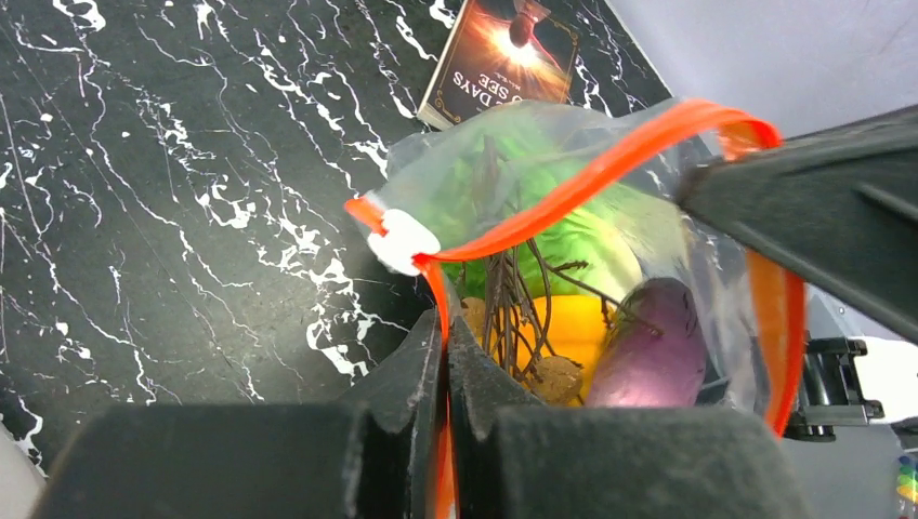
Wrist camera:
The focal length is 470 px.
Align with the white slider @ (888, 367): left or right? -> right
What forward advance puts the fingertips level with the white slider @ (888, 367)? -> 84 millimetres along the approach axis.
